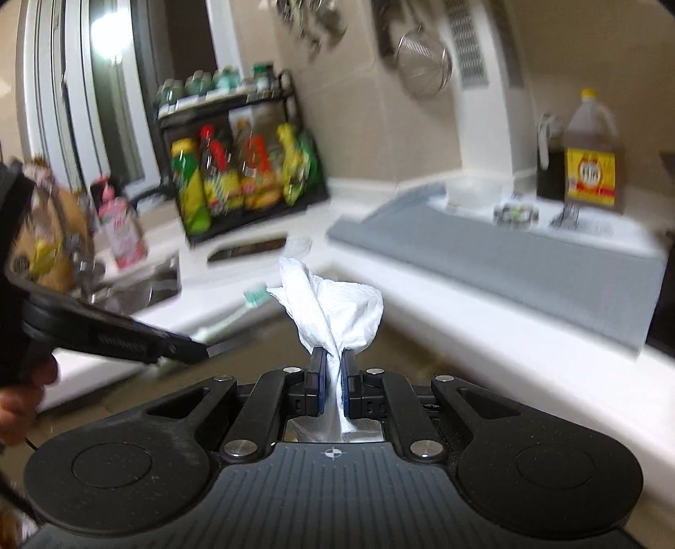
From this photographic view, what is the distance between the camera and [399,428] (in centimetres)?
6.3

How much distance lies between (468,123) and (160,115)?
765 mm

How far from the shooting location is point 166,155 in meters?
0.704

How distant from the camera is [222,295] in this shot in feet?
1.486

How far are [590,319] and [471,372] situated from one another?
0.416ft

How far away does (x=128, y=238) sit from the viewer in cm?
73.9

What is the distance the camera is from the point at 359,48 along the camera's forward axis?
1.756 feet

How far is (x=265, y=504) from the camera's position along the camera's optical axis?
0.134ft

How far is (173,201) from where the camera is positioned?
0.881 meters

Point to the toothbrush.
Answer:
(252, 295)

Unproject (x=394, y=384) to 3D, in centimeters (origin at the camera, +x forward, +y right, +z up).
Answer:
(8.8, 1.8, -3.0)

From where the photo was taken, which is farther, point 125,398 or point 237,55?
point 237,55

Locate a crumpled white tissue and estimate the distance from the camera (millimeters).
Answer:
[333, 295], 178 millimeters

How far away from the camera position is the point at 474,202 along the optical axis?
0.564 metres

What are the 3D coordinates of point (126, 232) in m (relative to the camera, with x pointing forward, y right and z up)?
(0.731, -0.574, 0.136)

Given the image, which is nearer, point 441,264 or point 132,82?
point 441,264

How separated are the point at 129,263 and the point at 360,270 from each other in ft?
2.278

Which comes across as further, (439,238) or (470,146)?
(470,146)

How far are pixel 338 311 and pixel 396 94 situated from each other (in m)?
0.581
